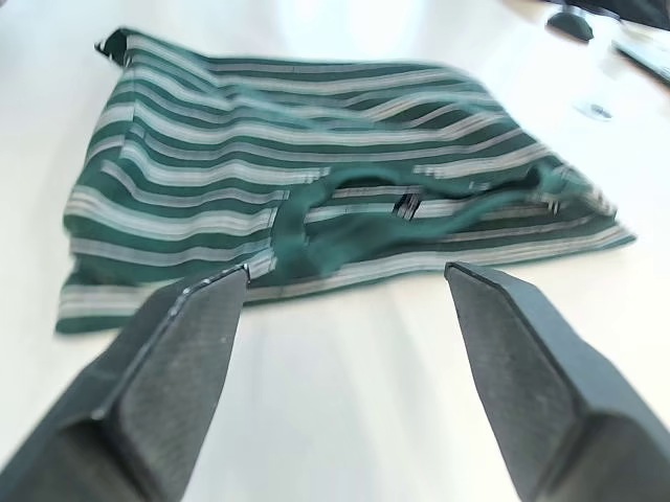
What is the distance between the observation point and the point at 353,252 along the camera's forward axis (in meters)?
0.167

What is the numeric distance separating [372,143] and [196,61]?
15.9cm

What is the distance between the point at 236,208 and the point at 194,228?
0.078 feet

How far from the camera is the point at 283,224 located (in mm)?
168

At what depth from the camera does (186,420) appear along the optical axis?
65 millimetres

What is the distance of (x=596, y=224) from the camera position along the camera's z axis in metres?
0.211

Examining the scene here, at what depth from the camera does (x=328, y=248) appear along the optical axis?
16.5cm

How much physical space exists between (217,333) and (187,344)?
13 mm

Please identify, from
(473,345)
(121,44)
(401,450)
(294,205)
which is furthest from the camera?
(121,44)

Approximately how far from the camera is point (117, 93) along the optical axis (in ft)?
0.641

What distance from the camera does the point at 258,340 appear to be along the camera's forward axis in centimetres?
14.0

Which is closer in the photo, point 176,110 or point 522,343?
point 522,343

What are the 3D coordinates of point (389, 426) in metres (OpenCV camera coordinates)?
(0.021, 0.064, 0.127)

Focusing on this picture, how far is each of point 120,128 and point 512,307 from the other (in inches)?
8.34

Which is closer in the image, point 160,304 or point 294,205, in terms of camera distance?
point 160,304

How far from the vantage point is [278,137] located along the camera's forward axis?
20.8 cm

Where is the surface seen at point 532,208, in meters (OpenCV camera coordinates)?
(0.128, -0.037, 0.208)

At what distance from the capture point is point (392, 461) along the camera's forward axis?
120mm

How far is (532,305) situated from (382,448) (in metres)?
0.087

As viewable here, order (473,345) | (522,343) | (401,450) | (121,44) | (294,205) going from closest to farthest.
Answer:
1. (522,343)
2. (473,345)
3. (401,450)
4. (294,205)
5. (121,44)

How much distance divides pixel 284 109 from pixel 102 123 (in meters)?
0.114

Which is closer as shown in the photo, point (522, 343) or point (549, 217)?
point (522, 343)

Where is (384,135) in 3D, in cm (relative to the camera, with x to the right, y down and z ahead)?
(3.4, -9.2, 22.6)
